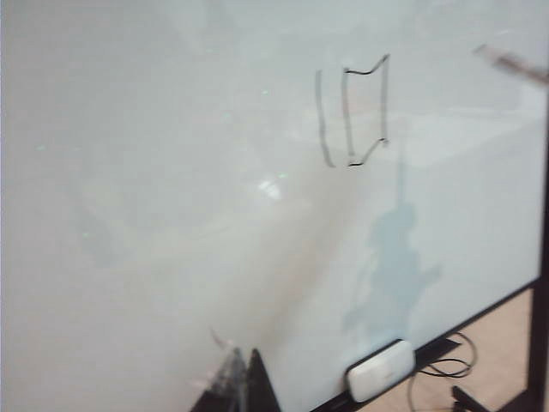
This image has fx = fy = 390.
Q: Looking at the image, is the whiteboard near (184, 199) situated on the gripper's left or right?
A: left
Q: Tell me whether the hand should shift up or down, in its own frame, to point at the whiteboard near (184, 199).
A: down
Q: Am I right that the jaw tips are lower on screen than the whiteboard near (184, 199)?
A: yes
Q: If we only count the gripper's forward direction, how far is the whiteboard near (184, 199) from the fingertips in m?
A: 0.339
